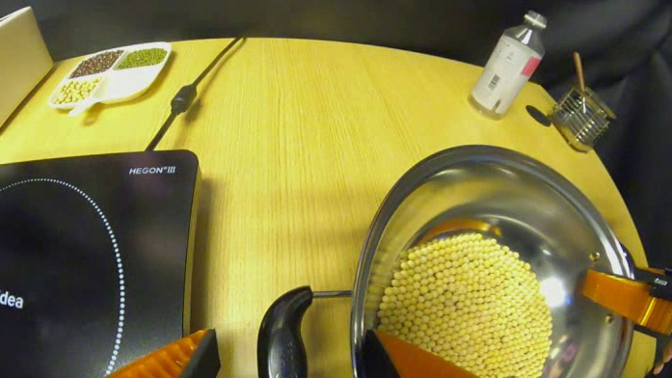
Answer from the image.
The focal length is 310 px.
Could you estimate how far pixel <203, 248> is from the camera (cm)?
Depth: 19.9 cm.
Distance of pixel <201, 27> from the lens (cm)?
Close to 37.2 cm.
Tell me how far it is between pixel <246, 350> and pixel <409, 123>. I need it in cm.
Somewhere around 29.5 cm.
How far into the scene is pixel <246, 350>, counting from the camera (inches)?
Depth: 6.4 in.
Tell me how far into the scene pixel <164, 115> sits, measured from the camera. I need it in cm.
Roughly 27.2 cm.
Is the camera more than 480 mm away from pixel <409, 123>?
no
